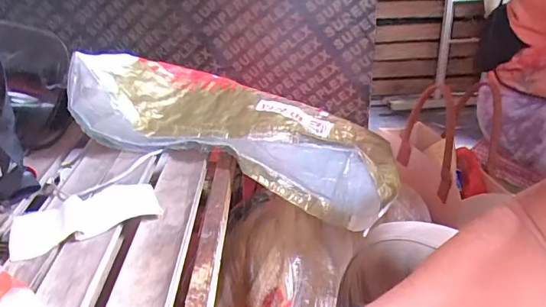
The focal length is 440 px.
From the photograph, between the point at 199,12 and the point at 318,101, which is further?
the point at 318,101

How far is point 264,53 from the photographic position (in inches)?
50.47

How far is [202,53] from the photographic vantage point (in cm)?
122.3

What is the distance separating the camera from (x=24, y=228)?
0.487 metres

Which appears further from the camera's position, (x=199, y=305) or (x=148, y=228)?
(x=148, y=228)

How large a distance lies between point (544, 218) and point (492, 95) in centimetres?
66.3

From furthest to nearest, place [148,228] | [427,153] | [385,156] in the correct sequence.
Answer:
[427,153], [385,156], [148,228]

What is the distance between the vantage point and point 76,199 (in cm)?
51.8

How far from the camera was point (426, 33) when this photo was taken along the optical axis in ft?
6.153

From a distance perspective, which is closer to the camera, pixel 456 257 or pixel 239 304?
pixel 456 257

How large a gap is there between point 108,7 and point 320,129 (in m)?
0.757

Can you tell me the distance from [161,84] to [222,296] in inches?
15.23

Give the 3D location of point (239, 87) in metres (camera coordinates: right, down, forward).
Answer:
(-0.058, -0.116, 0.764)

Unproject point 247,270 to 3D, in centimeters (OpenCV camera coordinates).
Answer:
(-3.4, 15.6, 58.2)

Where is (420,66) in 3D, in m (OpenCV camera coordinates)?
(0.628, -0.370, 1.861)

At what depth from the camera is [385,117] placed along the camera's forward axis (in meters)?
1.738

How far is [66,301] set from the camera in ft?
1.336

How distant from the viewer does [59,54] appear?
24.66 inches

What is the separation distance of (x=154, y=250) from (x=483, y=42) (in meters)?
0.915

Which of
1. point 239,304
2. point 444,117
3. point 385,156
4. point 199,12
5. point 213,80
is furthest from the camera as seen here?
point 444,117

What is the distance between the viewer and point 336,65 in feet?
4.366

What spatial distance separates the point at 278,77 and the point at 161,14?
0.384 m

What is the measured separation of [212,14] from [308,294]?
876 mm
